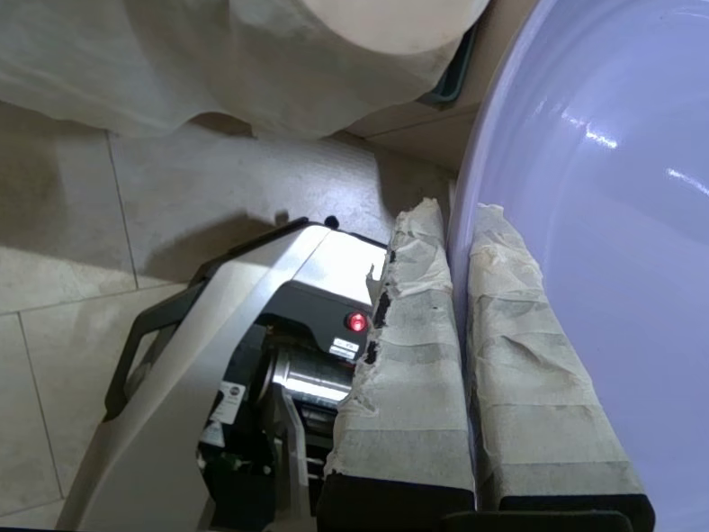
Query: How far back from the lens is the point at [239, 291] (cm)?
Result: Seen from the camera, the point at [239, 291] lies at a depth of 82.6 centimetres.
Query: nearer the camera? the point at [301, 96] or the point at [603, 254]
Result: Comparing how far the point at [301, 96] and the point at [603, 254] are from the camera, the nearer is the point at [603, 254].
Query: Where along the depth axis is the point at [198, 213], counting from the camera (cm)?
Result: The range from the camera to the point at [198, 213] is 103.3 centimetres.
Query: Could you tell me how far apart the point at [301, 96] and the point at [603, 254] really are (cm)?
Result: Measured point to point, the point at [301, 96] and the point at [603, 254] are 59.0 centimetres apart.
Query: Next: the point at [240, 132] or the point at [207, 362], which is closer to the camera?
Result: Of the point at [207, 362] and the point at [240, 132], the one nearer the lens is the point at [207, 362].
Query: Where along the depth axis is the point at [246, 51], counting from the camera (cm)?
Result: The point at [246, 51] lies at roughly 63.0 centimetres from the camera.
